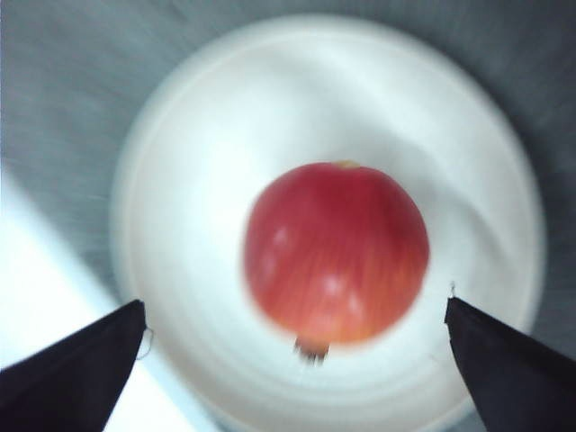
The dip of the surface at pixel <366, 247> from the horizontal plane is 31°.
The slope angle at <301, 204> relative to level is 31°.
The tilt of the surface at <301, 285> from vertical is 83°.
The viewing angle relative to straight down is 19°.
